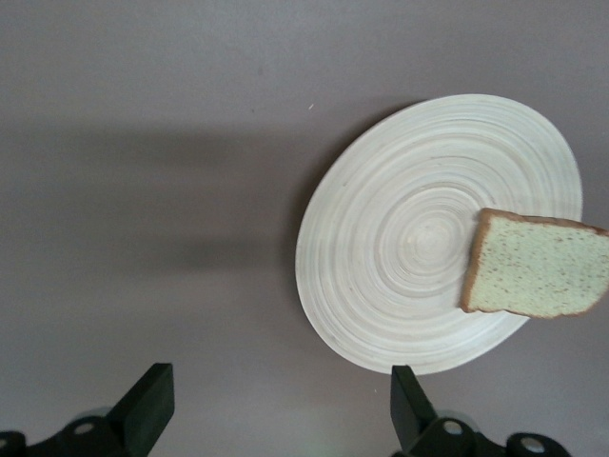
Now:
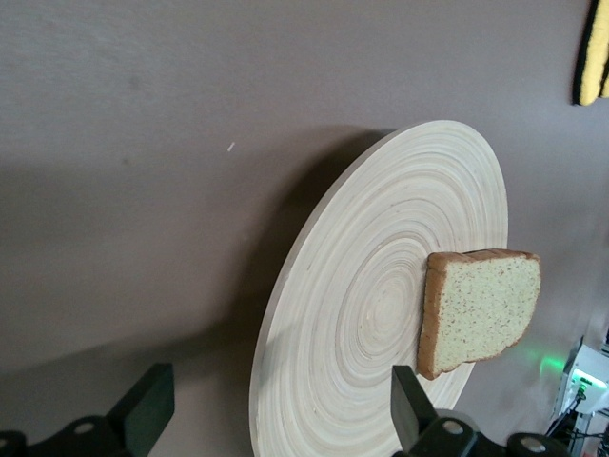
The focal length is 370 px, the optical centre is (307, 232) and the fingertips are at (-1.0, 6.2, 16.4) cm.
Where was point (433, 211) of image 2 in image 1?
[485, 171]
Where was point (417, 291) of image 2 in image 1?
[466, 237]
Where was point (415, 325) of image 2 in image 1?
[462, 265]
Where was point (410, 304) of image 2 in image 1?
[458, 245]
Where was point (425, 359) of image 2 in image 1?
[465, 295]
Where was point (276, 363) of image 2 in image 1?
[314, 251]
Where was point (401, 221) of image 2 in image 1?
[445, 172]
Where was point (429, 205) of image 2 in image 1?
[479, 164]
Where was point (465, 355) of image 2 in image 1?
[506, 304]
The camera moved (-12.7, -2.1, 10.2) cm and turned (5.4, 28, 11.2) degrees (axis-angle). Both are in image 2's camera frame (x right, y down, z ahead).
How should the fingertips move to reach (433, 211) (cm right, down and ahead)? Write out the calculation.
Match in image 1: (485, 171)
Lens distortion: small
Without the rotation = (485, 171) rotated by (-5.4, -28, -11.2) degrees = (282, 198)
Parallax in x = 282 − 433 = -151 px
Pixels from centre = 282 − 307 = -25 px
Depth = (focal length × move right − pixels from centre × move ahead) ÷ parallax = (370 × (-12.7) − (-25) × 10.2) ÷ (-151) = (-4699 − (-255)) ÷ (-151) = -4444 ÷ (-151) = 29.4 cm
Right of the camera = (x − centre x) × depth ÷ focal length = (433 − 307) × 29.4 ÷ 370 = 10.0 cm
Down from the camera = (y − centre y) × depth ÷ focal length = (211 − 232) × 29.4 ÷ 370 = -1.7 cm
Offset = (right, down, depth) − fingertips = (10.0, -1.7, 29.4) − (-1.0, 6.2, 16.4) = (11.0, -7.9, 13.0) cm
Is that point where the fingertips would close? no
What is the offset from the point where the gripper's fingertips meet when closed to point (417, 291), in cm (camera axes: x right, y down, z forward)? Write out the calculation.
Match in image 1: (466, 237)
Lens distortion: small
Without the rotation = (466, 237) rotated by (-5.4, -28, -11.2) degrees = (279, 259)
Parallax in x = 279 − 417 = -138 px
Pixels from centre = 279 − 307 = -28 px
Depth = (focal length × move right − pixels from centre × move ahead) ÷ parallax = (370 × (-12.7) − (-28) × 10.2) ÷ (-138) = (-4699 − (-285.6)) ÷ (-138) = -4413.4 ÷ (-138) = 32.0 cm
Right of the camera = (x − centre x) × depth ÷ focal length = (417 − 307) × 32.0 ÷ 370 = 9.5 cm
Down from the camera = (y − centre y) × depth ÷ focal length = (291 − 232) × 32.0 ÷ 370 = 5.1 cm
Offset = (right, down, depth) − fingertips = (9.5, 5.1, 32.0) − (-1.0, 6.2, 16.4) = (10.5, -1.1, 15.6) cm
Is that point where the fingertips would close? no
